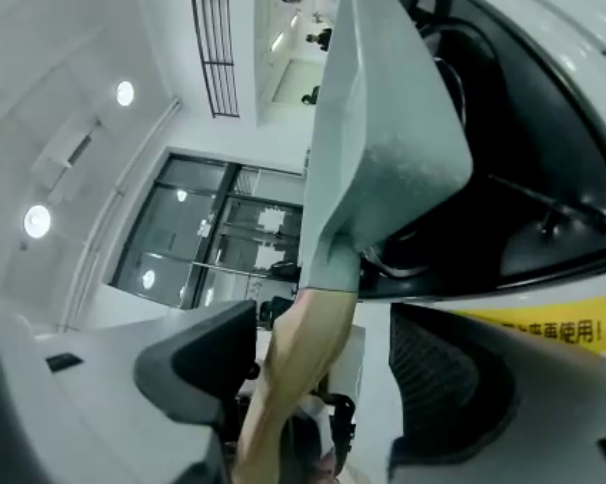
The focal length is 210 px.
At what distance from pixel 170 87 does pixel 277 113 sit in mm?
2760

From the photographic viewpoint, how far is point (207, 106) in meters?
4.359

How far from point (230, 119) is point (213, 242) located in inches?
120.39

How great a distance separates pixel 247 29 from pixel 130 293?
521.7 cm

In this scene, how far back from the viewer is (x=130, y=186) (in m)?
3.933

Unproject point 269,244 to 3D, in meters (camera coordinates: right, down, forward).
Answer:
(-0.685, 0.066, 4.430)

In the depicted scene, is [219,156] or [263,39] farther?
[219,156]

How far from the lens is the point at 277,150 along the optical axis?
182.51 inches

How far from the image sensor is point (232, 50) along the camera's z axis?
9.699 feet

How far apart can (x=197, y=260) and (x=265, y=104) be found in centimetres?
397.1

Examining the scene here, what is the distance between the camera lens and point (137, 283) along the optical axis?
3860 millimetres

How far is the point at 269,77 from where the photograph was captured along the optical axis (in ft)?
13.714

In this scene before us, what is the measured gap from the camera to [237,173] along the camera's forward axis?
4.759m

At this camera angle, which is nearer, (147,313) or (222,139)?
(147,313)

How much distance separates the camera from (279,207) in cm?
465.1

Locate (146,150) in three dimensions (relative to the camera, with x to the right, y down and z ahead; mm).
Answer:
(-3574, -1889, 4032)

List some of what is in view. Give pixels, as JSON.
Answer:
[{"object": "handle", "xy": [296, 366]}, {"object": "pan", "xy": [380, 123]}]
